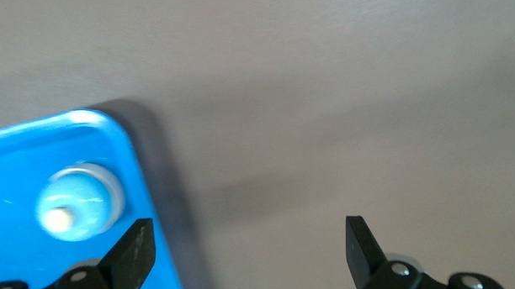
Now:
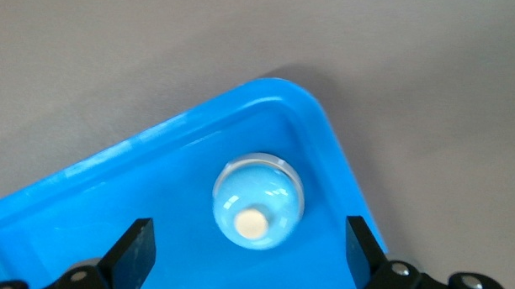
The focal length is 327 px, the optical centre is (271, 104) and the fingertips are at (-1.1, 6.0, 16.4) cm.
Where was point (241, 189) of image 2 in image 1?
[59, 191]
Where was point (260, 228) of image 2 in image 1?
[64, 225]
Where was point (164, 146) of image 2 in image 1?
out of view
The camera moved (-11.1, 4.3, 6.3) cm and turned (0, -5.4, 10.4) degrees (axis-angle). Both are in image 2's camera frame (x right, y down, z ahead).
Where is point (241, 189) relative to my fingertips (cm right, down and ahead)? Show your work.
Match in image 1: (59, 191)
Lens distortion: small
Corrected for the turn = (59, 191) rotated by (0, 5.4, -10.4) degrees = (118, 219)
Parallax in x = 118 − 241 = -123 px
Pixels from centre = 118 − 271 = -153 px
Depth = (focal length × move right − pixels from centre × move ahead) / parallax = (327 × (-11.1) − (-153) × 6.3) / (-123) = (-3629.7 − (-963.9)) / (-123) = -2665.8 / (-123) = 21.7 cm
Right of the camera = (x − centre x) × depth / focal length = (241 − 271) × 21.7 / 327 = -2.0 cm
Down from the camera = (y − centre y) × depth / focal length = (189 − 104) × 21.7 / 327 = 5.6 cm
From the fingertips = (right, down, depth) − fingertips = (-2.0, 5.6, 21.7) − (-1.1, 6.0, 16.4) = (-0.9, -0.4, 5.3) cm
Between the fingers? no
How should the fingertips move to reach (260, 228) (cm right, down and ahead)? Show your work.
Match in image 1: (64, 225)
Lens distortion: small
Corrected for the turn = (64, 225) rotated by (0, 5.4, -10.4) degrees = (128, 250)
Parallax in x = 128 − 260 = -132 px
Pixels from centre = 128 − 271 = -143 px
Depth = (focal length × move right − pixels from centre × move ahead) / parallax = (327 × (-11.1) − (-143) × 6.3) / (-132) = (-3629.7 − (-900.9)) / (-132) = -2728.8 / (-132) = 20.7 cm
Right of the camera = (x − centre x) × depth / focal length = (260 − 271) × 20.7 / 327 = -0.7 cm
Down from the camera = (y − centre y) × depth / focal length = (228 − 104) × 20.7 / 327 = 7.8 cm
From the fingertips = (right, down, depth) − fingertips = (-0.7, 7.8, 20.7) − (-1.1, 6.0, 16.4) = (0.4, 1.8, 4.3) cm
Between the fingers? no
